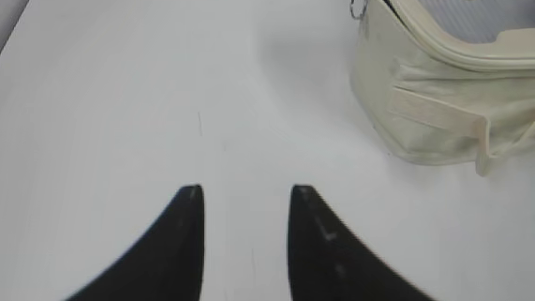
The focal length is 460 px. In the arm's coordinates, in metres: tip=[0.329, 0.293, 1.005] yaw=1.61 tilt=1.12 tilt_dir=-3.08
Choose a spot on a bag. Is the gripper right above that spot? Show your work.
Bag: pixel (441, 87)
Going straight down, the gripper lands: below the image
Error right in the image ~ 0.163 m
Error up in the image ~ 0.216 m
Image right, in the arm's axes = (cos(yaw), sin(yaw)) = (cos(1.61), sin(1.61)) = (-0.039, 0.999)
Image up, in the arm's axes = (-sin(yaw), cos(yaw)) = (-0.999, -0.039)
Move = error right * image right + error up * image up = 0.163 * (-0.039, 0.999) + 0.216 * (-0.999, -0.039) = (-0.222, 0.154) m
New position = tip + move = (0.329, 0.293) + (-0.222, 0.154) = (0.107, 0.447) m
Length of the move = sqrt((-0.222)**2 + 0.154**2) = 0.270 m
Lined up (within 0.02 m)? 0.270 >= 0.02, so no
